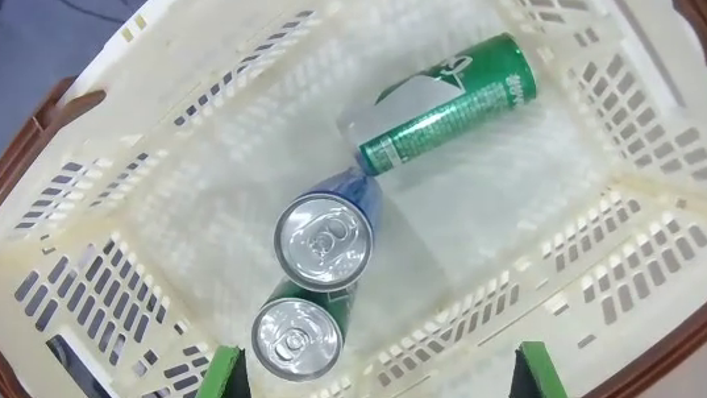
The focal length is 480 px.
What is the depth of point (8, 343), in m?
0.22
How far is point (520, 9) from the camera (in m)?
0.30
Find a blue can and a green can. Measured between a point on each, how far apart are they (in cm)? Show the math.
Blue can: at (325, 237), depth ≈ 24.0 cm
Green can: at (449, 104), depth ≈ 29.8 cm
Offset across the image ≈ 11.4 cm
Depth offset = 29.8 - 24.0 = 5.8 cm
Distance = √(offset across the image² + depth offset²) = √(11.4² + 5.8²) = 12.8 cm
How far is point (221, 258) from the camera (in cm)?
39.0
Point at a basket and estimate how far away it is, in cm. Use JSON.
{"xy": [661, 330], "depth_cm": 17.6}
